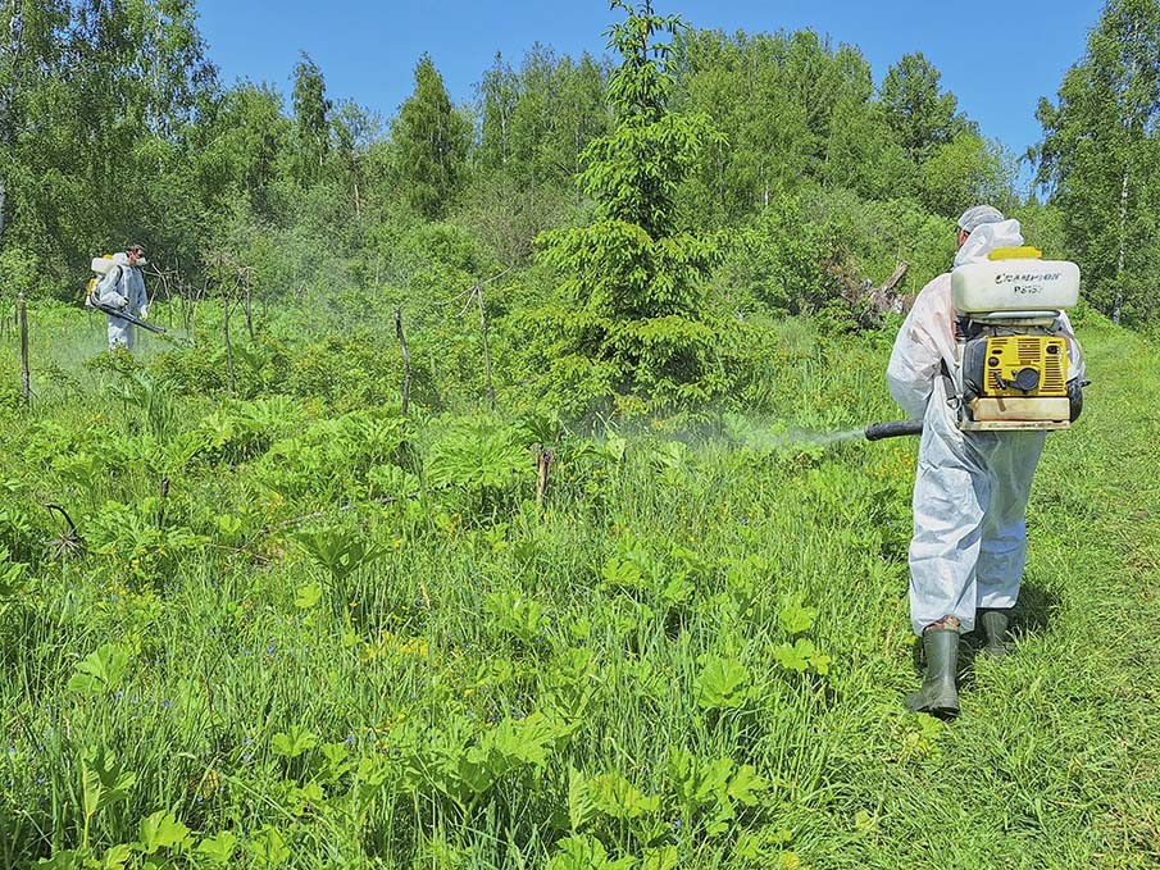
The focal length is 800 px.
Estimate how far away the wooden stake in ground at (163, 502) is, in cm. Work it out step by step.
Edges: (166, 475), (161, 528)
Real span ≈ 29.4 cm
Span in the image = √((166 - 161)² + (528 - 475)²) = 53 px
Depth = focal length · real span / span in the image = 800 · 29.4 / 53 = 443.8 cm
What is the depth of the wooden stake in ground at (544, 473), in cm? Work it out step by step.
Edges: (546, 448), (539, 505)
Real span ≈ 34.7 cm
Span in the image = √((546 - 539)² + (505 - 448)²) = 57 px
Depth = focal length · real span / span in the image = 800 · 34.7 / 57 = 487.0 cm
